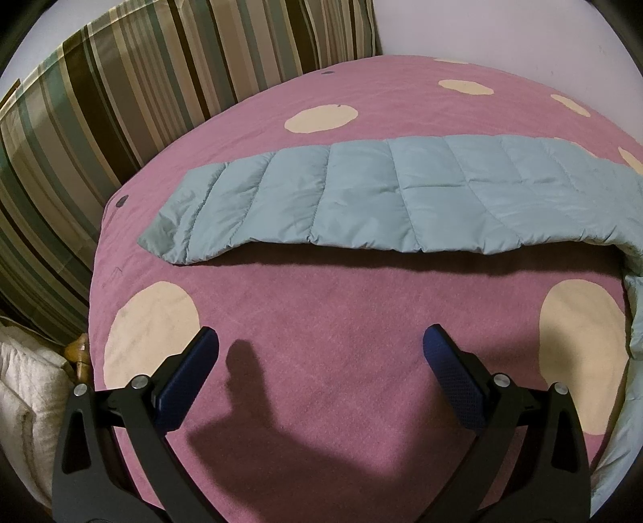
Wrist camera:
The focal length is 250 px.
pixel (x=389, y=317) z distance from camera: 11.1 cm.
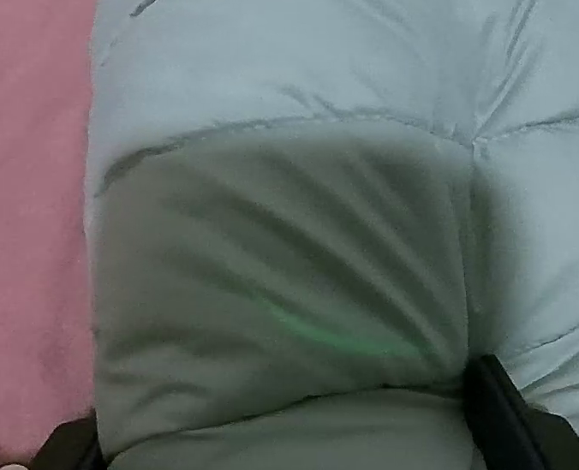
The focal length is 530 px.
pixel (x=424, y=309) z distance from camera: 9.5 cm.
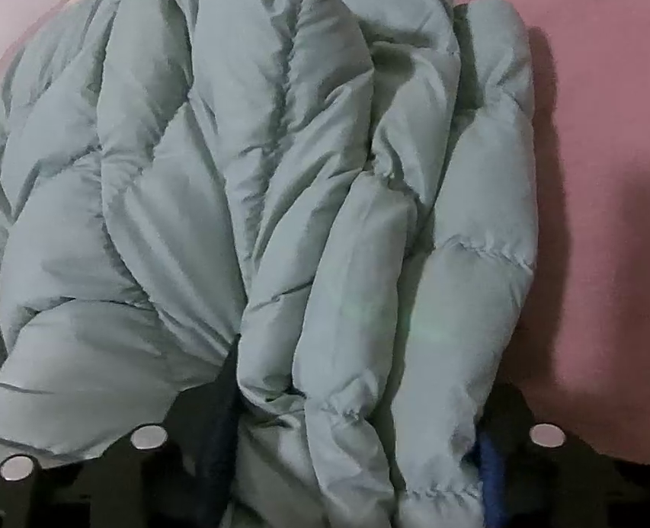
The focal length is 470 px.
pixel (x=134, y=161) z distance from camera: 11.9 cm.
